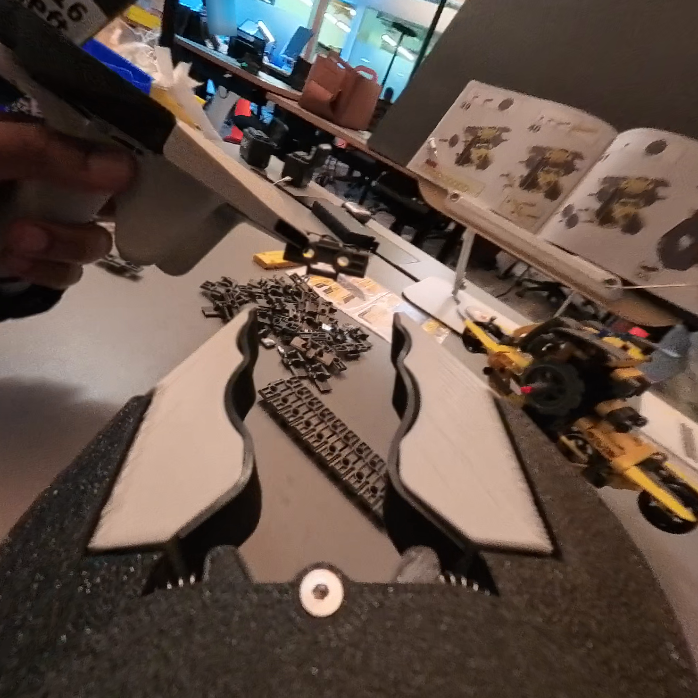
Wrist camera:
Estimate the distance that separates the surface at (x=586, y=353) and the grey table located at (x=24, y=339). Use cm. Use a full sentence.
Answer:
The vector from the surface at (x=586, y=353) to the grey table located at (x=24, y=339) has a length of 36.0 centimetres.
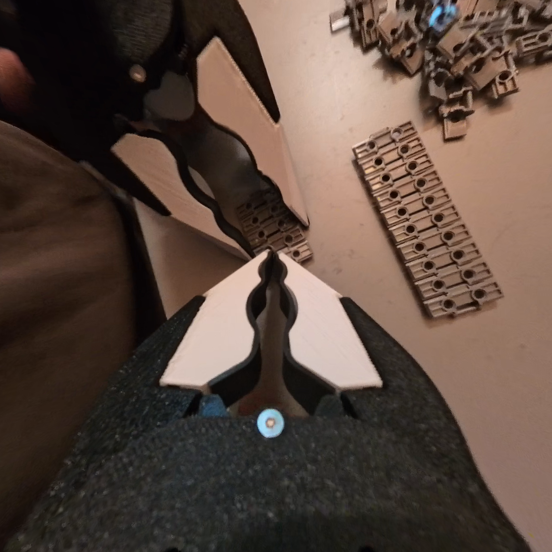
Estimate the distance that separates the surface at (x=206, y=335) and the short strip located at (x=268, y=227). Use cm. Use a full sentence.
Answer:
The vector from the surface at (x=206, y=335) to the short strip located at (x=268, y=227) has a length of 10.8 centimetres.
